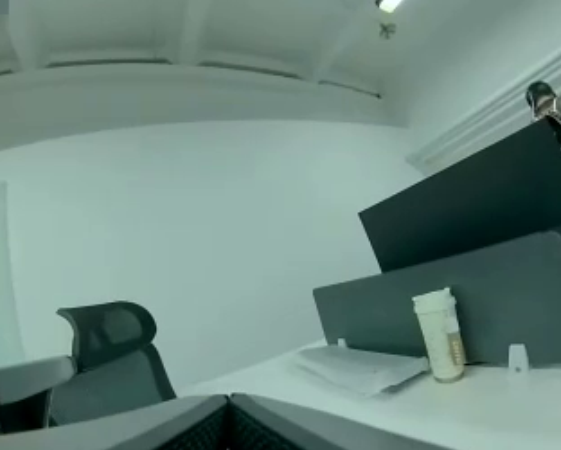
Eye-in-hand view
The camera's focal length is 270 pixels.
camera to the spot at pixel (105, 20) longer than camera to the spot at pixel (29, 249)?
[A] Yes
[B] No

A

Checking: how far is the spot at pixel (114, 60) from my camera right now?
[A] 2.18 meters
[B] 0.52 meters
[C] 1.06 meters

A

Camera-to-spot at pixel (96, 31) range?
[A] 3.16 meters
[B] 1.91 meters

B

Tell me: the spot at pixel (475, 202) or the spot at pixel (290, 13), which is nearer the camera?
[A] the spot at pixel (475, 202)
[B] the spot at pixel (290, 13)

A

Find the real distance, not the image one, between the spot at pixel (283, 301) and the spot at pixel (290, 13).
[A] 2.65 meters
[B] 4.55 meters

A

